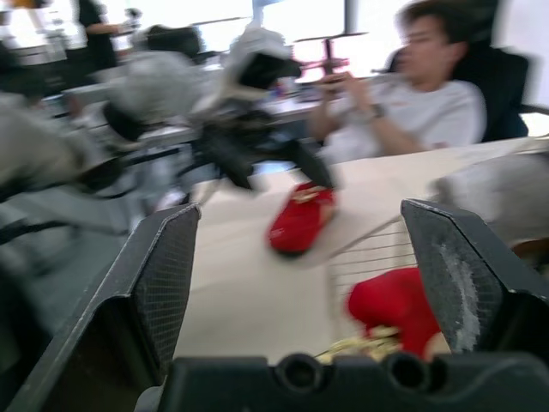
From the camera, how far is the spot at x=381, y=113? [mm] No need to be exact.
891

From the camera, how far is the spot at x=448, y=305? [mm] No need to be exact.
76

From the camera, how far is the spot at x=418, y=75? [mm] No need to be exact.
942

From the camera, how far is the spot at x=250, y=77? [mm] No need to be exact.
276

From the camera, how far is the spot at x=183, y=221? [mm] No need to be exact.
88

From the camera, how far is the spot at x=448, y=32? [mm] No need to be exact.
883

From this vantage point, how far off is the spot at x=505, y=269? [mm] No need to be exact.
61

What is the true 3D distance from the spot at x=448, y=305 to the spot at x=505, y=269? [mm] No need to be exact.
19

